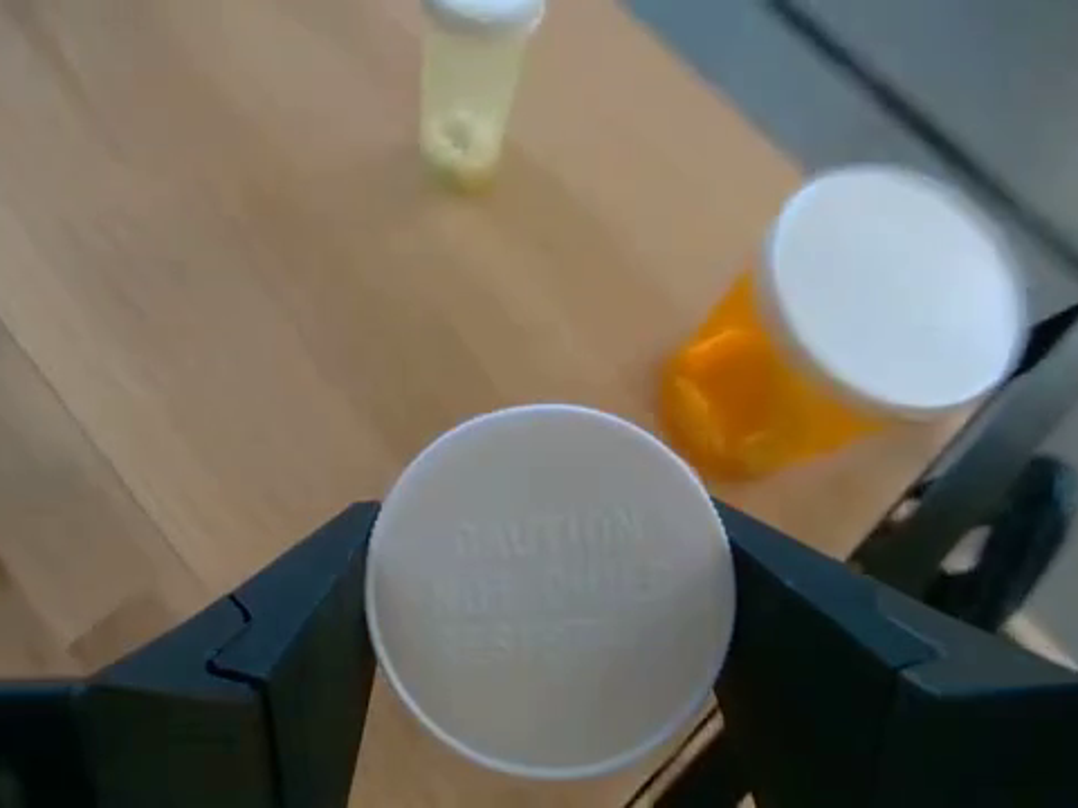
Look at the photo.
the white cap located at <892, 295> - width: 0.04 m
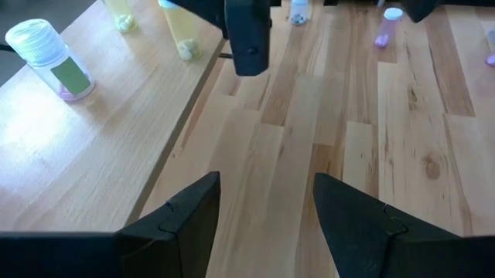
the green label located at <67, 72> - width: 0.02 m
